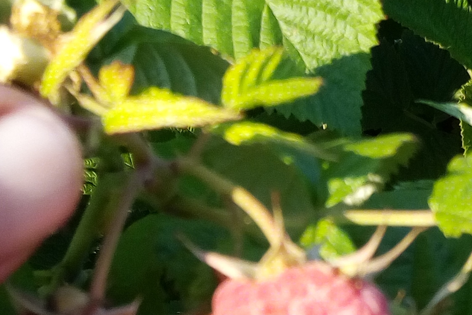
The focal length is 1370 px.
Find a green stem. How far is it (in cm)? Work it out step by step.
Pixel: (86, 229)
Opposite edges: (51, 290), (117, 172)
Size in the image = sqrt((117 - 51)^2 + (290 - 172)^2) = 135 px
Actual size ≈ 1.4 cm
Depth = focal length * actual size / size in the image = 1370 * 1.4 / 135 = 14.2 cm
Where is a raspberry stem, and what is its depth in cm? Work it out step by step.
Pixel: (113, 237)
Opposite edges: (88, 311), (138, 169)
Size in the image = sqrt((138 - 88)^2 + (311 - 169)^2) = 151 px
Actual size ≈ 1.4 cm
Depth = focal length * actual size / size in the image = 1370 * 1.4 / 151 = 12.7 cm
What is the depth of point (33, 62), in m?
0.126
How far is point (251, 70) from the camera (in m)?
0.126
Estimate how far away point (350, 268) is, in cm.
13.0
